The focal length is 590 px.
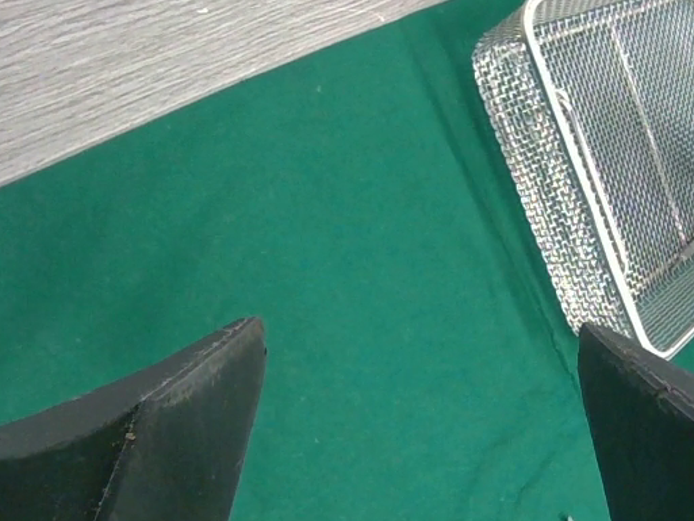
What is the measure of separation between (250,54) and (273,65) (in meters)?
0.013

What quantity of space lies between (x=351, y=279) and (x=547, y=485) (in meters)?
0.206

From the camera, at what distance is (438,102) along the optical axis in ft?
1.244

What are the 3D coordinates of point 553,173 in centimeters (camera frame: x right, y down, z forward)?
(12.7, -5.3, 34.6)

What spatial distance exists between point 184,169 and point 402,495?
219 millimetres

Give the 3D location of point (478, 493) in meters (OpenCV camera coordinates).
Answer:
(0.084, 0.150, 0.366)

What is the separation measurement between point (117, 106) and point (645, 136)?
1.317 ft

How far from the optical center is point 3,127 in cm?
27.6

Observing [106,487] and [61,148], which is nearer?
[106,487]

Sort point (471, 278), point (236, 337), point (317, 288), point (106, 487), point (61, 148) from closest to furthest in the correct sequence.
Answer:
point (106, 487)
point (236, 337)
point (61, 148)
point (317, 288)
point (471, 278)

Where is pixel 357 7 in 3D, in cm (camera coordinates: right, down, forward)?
(0.7, -15.5, 35.9)

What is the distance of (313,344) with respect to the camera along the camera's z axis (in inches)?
12.89

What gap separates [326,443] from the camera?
32.6cm

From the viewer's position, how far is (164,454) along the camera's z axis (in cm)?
9.8

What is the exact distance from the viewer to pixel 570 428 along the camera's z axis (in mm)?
405

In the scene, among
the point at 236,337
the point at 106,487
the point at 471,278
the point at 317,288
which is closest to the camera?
the point at 106,487

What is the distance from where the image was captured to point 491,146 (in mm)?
395

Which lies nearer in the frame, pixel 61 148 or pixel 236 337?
pixel 236 337

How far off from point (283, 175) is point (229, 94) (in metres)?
0.050

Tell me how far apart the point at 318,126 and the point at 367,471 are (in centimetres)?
19.9

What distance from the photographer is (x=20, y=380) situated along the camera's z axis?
26.9 centimetres

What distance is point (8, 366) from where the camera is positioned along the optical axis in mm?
268
